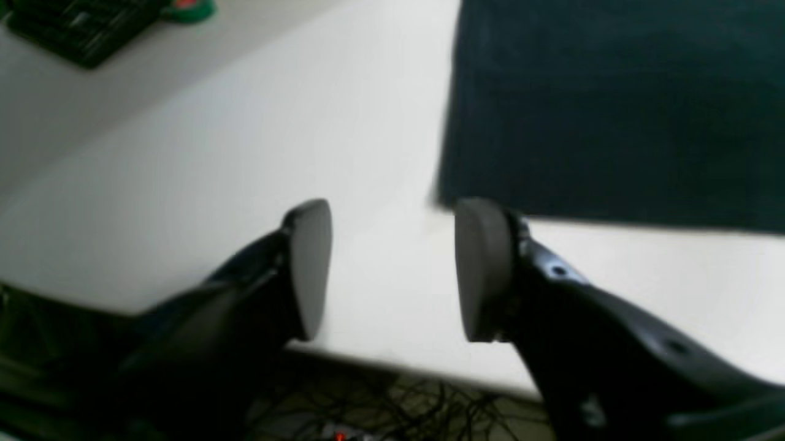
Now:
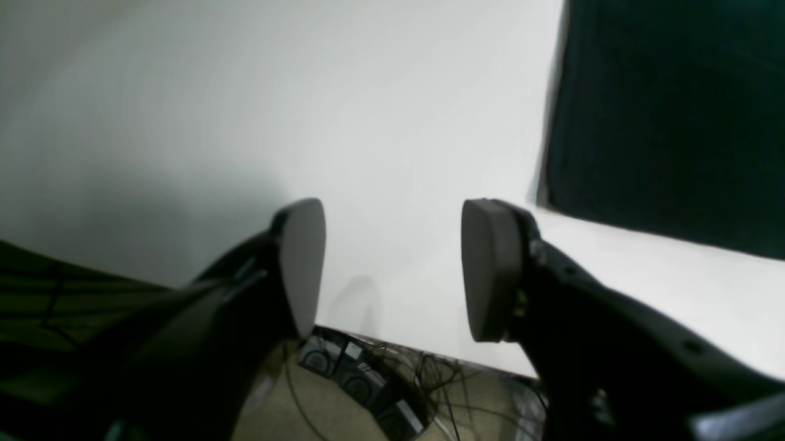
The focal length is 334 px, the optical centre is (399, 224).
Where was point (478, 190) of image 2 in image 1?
[380, 191]
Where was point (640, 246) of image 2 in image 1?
[539, 229]
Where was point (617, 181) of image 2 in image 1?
[509, 177]
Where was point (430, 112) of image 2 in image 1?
[344, 140]
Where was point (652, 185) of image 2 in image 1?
[542, 177]
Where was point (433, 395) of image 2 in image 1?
out of view
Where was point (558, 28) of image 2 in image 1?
[449, 78]
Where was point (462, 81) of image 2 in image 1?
[371, 118]
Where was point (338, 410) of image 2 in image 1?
out of view
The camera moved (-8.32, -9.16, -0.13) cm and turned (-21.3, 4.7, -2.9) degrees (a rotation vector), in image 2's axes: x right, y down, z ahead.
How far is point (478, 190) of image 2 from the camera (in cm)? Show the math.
In image 1: (380, 191)
Lens distortion: small
Corrected for the turn = (380, 191) rotated by (21.3, -4.7, 2.9) degrees = (353, 51)
Shift in y = 51 - 190 = -139 px
Pixels from centre = 51 - 224 = -173 px
Depth = (focal length * move down - pixels from centre * move ahead) / shift = (334 * (-9.16) - (-173) * (-0.13)) / (-139) = (-3059.44 - 22.49) / (-139) = -3081.93 / (-139) = 22.2 cm
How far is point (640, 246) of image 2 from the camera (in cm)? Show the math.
In image 1: (539, 229)
Lens distortion: small
Corrected for the turn = (539, 229) rotated by (21.3, -4.7, 2.9) degrees = (518, 108)
Shift in y = 108 - 246 = -138 px
Pixels from centre = 108 - 224 = -116 px
Depth = (focal length * move down - pixels from centre * move ahead) / shift = (334 * (-9.16) - (-116) * (-0.13)) / (-138) = (-3059.44 - 15.08) / (-138) = -3074.52 / (-138) = 22.3 cm
